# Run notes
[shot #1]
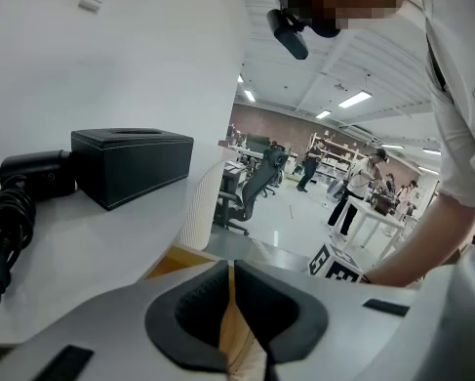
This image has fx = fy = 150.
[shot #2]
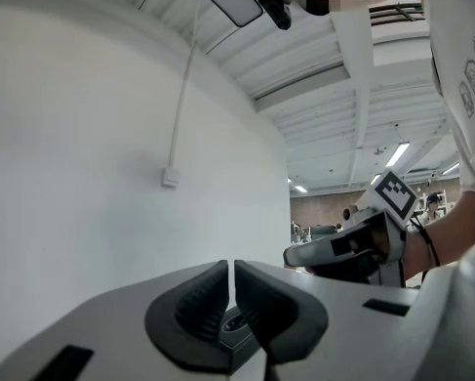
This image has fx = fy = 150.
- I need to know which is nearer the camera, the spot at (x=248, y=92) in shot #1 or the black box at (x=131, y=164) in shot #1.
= black box at (x=131, y=164) in shot #1
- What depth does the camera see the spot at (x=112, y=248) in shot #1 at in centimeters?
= 12.0
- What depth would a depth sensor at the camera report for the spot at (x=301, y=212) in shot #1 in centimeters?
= 324.3
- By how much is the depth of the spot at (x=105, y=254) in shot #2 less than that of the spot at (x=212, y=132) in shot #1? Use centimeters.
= 126.8
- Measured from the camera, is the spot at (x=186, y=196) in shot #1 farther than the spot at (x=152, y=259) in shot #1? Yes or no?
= yes
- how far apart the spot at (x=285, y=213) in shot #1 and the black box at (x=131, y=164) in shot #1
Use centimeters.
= 311.9
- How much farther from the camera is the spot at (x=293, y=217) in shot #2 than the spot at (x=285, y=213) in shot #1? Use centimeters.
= 339.3
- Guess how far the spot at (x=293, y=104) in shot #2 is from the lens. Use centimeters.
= 176.3
